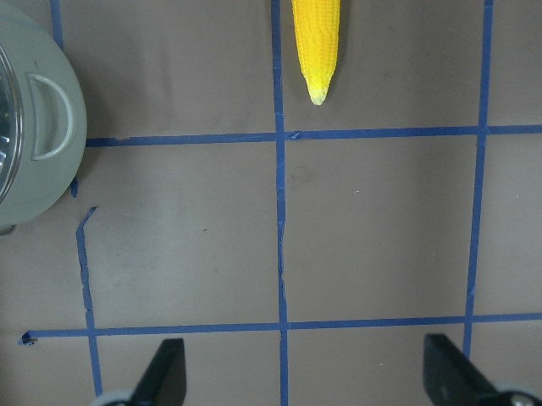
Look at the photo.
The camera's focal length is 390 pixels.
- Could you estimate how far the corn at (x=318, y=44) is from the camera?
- approximately 15.7 in
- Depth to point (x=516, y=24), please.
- approximately 17.2 in
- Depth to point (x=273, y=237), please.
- approximately 18.8 in
